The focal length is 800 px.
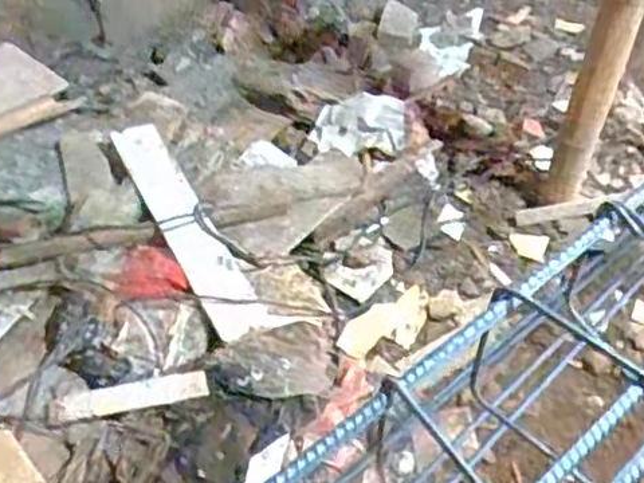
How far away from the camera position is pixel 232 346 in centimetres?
146.2

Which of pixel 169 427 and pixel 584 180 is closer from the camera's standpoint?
pixel 169 427

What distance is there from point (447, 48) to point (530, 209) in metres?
0.606

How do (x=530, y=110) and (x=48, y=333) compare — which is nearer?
(x=48, y=333)

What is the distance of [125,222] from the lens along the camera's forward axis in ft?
5.217

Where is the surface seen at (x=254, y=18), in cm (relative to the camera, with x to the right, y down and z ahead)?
(-18.0, -59.3, 212.9)

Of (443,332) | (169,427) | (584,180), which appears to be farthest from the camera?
(584,180)

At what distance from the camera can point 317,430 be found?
4.539 feet

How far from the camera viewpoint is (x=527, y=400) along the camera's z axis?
1456 millimetres

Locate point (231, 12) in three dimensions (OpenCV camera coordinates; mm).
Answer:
(-240, -607, 2129)

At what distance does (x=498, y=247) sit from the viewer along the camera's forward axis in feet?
5.627

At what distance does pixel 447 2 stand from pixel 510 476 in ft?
4.577

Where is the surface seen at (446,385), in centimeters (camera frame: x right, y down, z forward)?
(21.8, 25.3, 140.5)

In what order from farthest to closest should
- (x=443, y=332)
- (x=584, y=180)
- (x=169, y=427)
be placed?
(x=584, y=180) → (x=443, y=332) → (x=169, y=427)

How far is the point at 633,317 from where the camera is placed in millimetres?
1592

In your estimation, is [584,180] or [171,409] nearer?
[171,409]

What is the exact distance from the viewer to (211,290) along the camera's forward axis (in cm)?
152.7

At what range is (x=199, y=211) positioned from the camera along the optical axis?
1.634 metres

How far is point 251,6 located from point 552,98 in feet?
2.704

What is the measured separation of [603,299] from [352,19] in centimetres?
105.3

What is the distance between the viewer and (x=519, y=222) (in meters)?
1.753

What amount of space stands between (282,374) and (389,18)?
3.958 ft

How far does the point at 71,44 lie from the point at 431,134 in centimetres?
92.6
